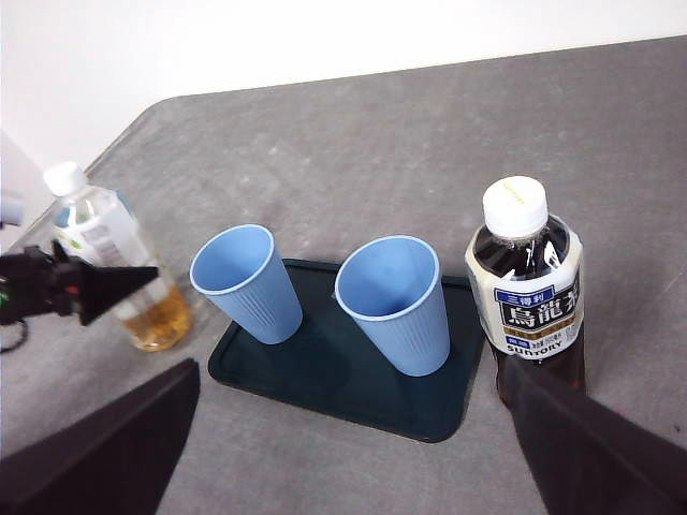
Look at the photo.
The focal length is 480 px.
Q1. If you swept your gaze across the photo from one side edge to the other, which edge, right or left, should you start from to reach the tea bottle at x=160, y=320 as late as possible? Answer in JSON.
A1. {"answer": "right"}

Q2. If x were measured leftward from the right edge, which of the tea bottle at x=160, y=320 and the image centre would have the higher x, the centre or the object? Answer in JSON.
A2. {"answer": "the object"}

